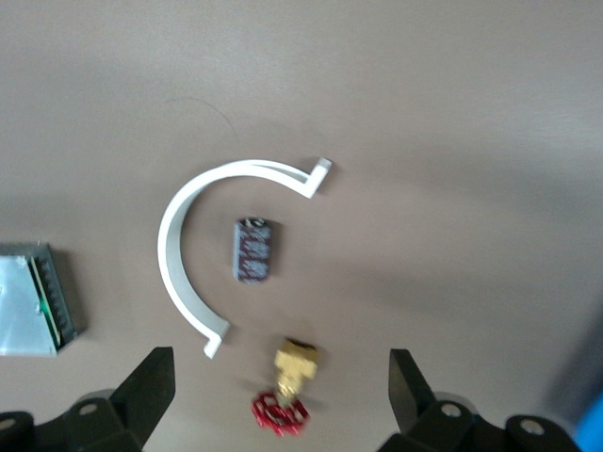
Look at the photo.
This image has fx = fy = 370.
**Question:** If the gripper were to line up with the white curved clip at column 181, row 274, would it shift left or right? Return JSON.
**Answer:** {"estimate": "left"}

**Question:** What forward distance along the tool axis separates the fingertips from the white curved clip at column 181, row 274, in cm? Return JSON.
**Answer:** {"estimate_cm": 15.9}

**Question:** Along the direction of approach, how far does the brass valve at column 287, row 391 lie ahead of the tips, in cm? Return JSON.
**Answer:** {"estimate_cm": 14.3}

